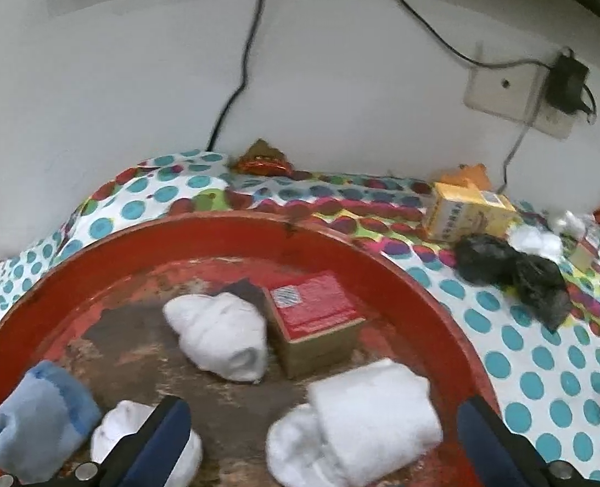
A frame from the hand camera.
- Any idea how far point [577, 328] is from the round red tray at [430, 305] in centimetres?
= 19.2
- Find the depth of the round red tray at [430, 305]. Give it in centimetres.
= 19.7
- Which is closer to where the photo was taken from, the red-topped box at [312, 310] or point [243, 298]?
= red-topped box at [312, 310]
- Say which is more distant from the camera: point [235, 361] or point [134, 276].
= point [134, 276]
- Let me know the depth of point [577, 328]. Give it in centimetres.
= 23.7
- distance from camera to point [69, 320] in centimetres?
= 21.4
